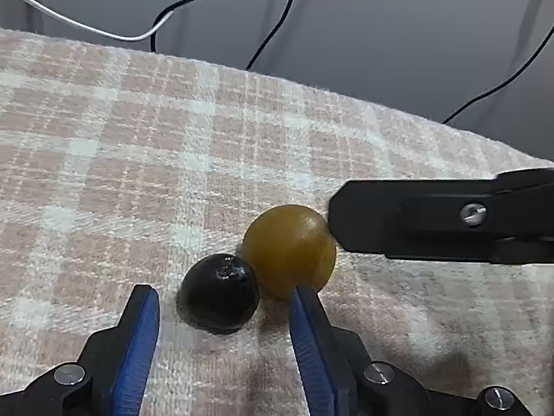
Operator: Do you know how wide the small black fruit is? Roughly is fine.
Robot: Approx. 25 millimeters
